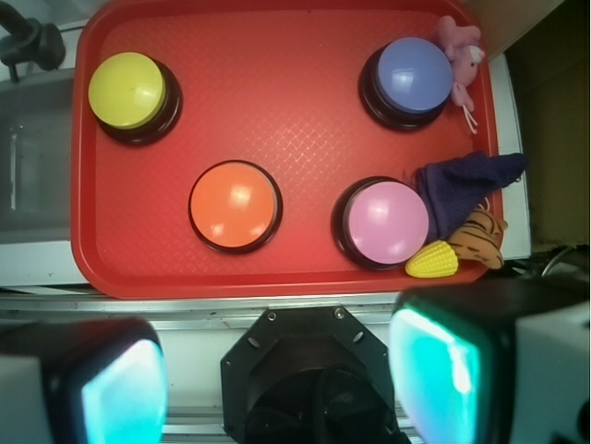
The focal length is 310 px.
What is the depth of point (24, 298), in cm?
28.8
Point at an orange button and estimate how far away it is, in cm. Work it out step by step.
Position in the image: (235, 203)
Endpoints: (189, 201), (281, 210)
Size in pixels = sqrt((281 - 189)**2 + (210 - 201)**2) = 92 px
Physical size ~ 8.0 cm
Depth = focal length * physical size / size in pixels = 310 * 8.0 / 92 = 27.0 cm
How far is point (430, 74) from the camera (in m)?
0.266
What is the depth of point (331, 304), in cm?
27.8
